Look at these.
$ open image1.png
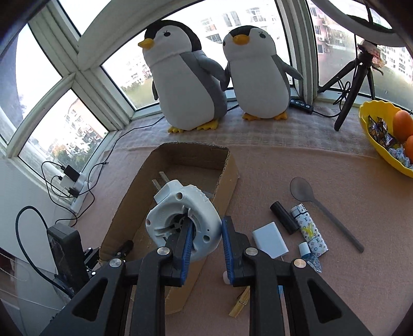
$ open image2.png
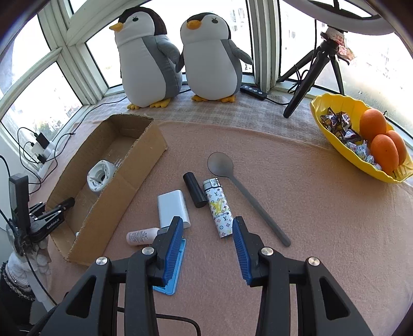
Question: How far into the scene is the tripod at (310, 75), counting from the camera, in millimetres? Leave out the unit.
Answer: 197

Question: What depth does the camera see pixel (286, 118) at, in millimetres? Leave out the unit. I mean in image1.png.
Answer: 308

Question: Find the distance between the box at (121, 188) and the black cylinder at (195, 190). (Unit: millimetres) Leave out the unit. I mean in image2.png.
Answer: 107

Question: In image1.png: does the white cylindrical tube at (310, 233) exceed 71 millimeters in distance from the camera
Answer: yes

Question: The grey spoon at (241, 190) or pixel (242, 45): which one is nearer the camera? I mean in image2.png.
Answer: grey spoon at (241, 190)

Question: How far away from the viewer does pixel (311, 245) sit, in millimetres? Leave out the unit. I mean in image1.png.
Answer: 164

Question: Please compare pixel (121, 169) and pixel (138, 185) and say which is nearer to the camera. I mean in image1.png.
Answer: pixel (138, 185)

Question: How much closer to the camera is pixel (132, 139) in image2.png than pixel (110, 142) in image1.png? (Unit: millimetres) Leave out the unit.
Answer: 290

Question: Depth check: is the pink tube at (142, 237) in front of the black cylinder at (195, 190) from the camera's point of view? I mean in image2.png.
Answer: yes

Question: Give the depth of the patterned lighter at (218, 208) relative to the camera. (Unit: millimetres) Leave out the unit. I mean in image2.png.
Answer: 196

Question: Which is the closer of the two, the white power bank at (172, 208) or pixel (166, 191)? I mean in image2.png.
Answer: white power bank at (172, 208)

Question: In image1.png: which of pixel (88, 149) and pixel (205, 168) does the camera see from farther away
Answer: pixel (88, 149)

